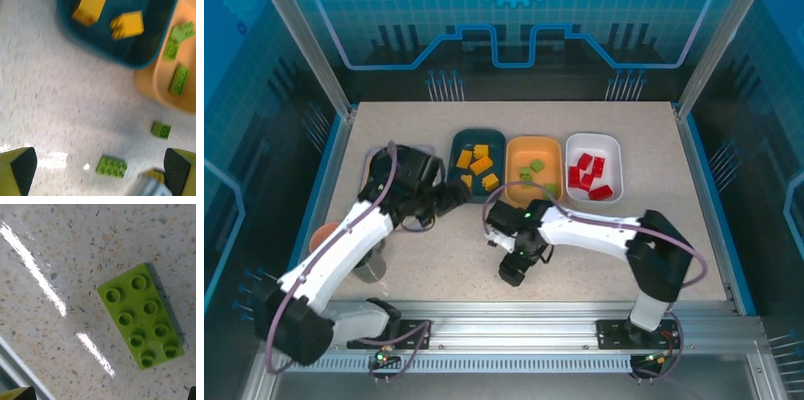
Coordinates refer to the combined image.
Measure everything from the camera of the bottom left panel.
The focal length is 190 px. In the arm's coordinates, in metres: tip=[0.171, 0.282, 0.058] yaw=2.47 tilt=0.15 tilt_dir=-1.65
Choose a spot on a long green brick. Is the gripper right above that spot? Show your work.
Long green brick: pixel (142, 323)
Going straight down, the gripper lands at: (117, 350)
Offset right in the picture ≈ 0.016 m
Offset up in the picture ≈ 0.024 m
Picture right, in the arm's axes = (cos(yaw), sin(yaw)) = (cos(2.47), sin(2.47)) = (-0.783, 0.622)
Picture up, in the arm's axes = (-sin(yaw), cos(yaw)) = (-0.622, -0.783)
Move = offset right × picture right + offset up × picture up = 0.016 × (-0.783, 0.622) + 0.024 × (-0.622, -0.783) = (-0.027, -0.009) m
Target = tip + move = (0.171, 0.282) + (-0.027, -0.009) = (0.144, 0.273) m
Length of the move = √((-0.027)² + (-0.009)²) = 0.028 m
Lined up (within 0.02 m)? 0.028 ≥ 0.02, so no
